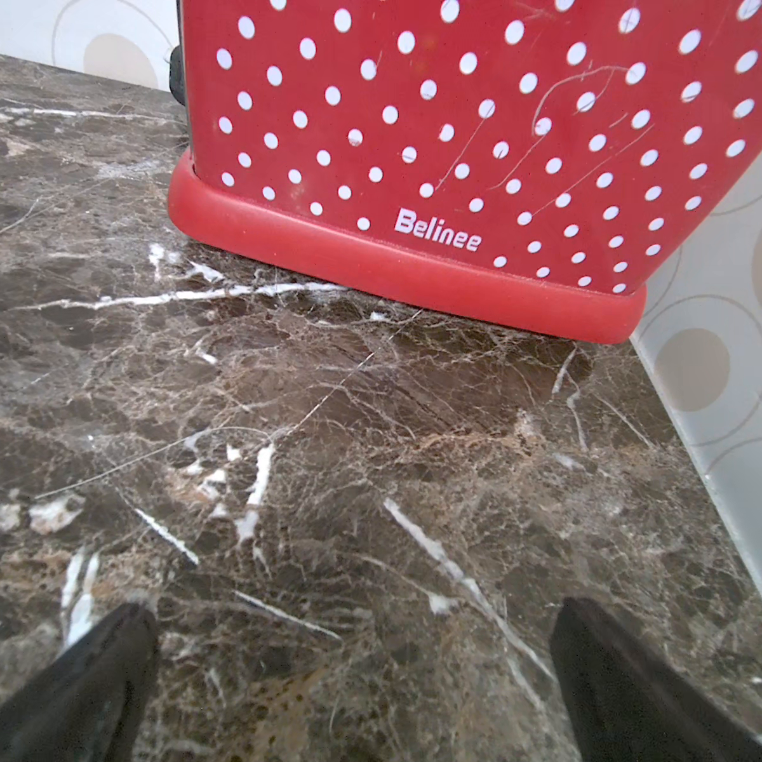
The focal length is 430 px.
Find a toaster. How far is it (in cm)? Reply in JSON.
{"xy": [475, 131], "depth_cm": 17.6}
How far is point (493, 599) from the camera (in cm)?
17.0
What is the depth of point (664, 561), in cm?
19.7
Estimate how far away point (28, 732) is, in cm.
6.0
